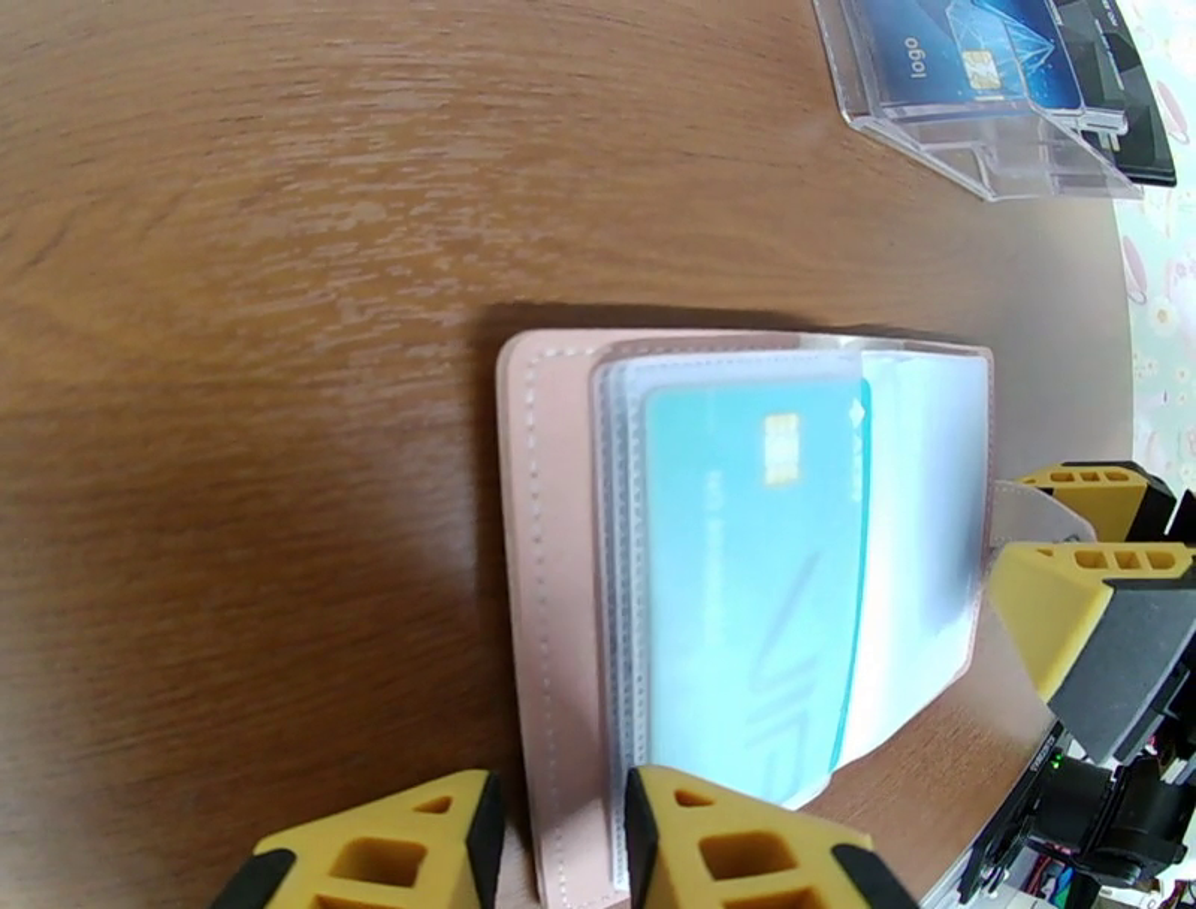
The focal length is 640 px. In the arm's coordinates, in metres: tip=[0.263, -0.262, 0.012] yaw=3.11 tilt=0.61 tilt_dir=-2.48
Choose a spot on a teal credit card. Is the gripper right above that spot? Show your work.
Teal credit card: at (746, 583)
Going straight down, the gripper lands at: (582, 776)
Gap right in the image: about 0.031 m
Gap up in the image: about 0.028 m
Image right, in the arm's axes = (cos(yaw), sin(yaw)) = (cos(3.11), sin(3.11)) = (-1.000, 0.032)
Image up, in the arm's axes = (-sin(yaw), cos(yaw)) = (-0.032, -1.000)
Move = gap right * image right + gap up * image up = 0.031 * (-1.000, 0.032) + 0.028 * (-0.032, -1.000) = (-0.032, -0.027) m
Goal = tip + move = (0.263, -0.262) + (-0.032, -0.027) = (0.231, -0.289) m
Length of the move = sqrt((-0.032)^2 + (-0.027)^2) = 0.042 m
Lined up (within 0.02 m)? 0.042 >= 0.02, so no
